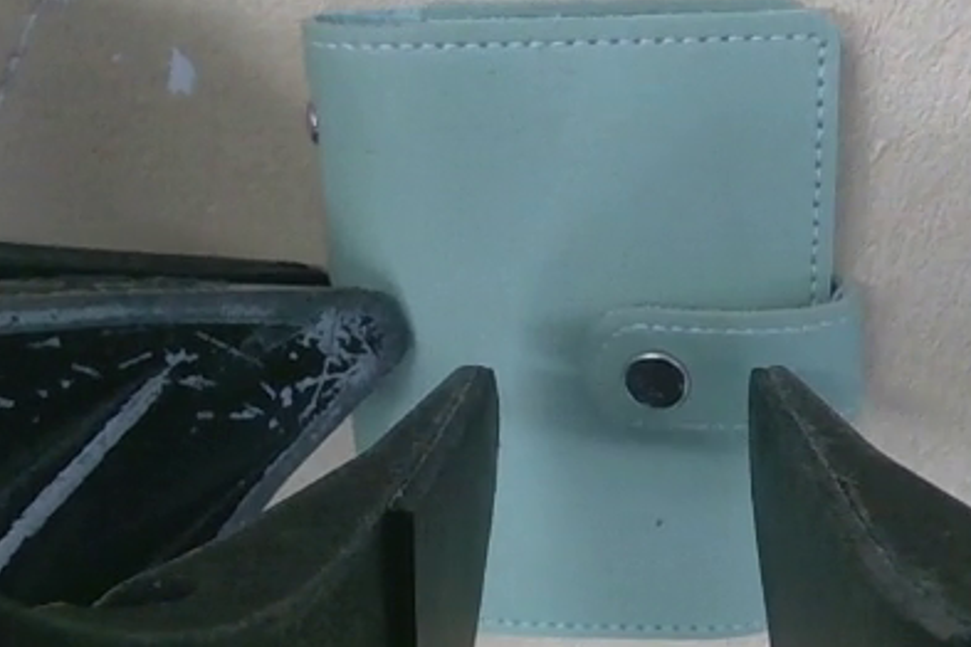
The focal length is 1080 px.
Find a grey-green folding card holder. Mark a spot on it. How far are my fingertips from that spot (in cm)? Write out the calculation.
Where the fingertips would meet: pixel (621, 389), depth ≈ 15.0 cm
Grey-green folding card holder: pixel (579, 149), depth ≈ 15.6 cm
Forward = object depth - fingertip depth = 15.6 - 15.0 = 0.6 cm
Right of the fingertips ≈ -0.6 cm
Down from the fingertips ≈ -3.4 cm
Total distance = sqrt(forward^2 + right^2 + down^2) = sqrt(0.6^2 + (-0.6)^2 + (-3.4)^2) = 3.5 cm
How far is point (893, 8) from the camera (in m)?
0.16
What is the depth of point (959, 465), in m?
0.18
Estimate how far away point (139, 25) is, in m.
0.17
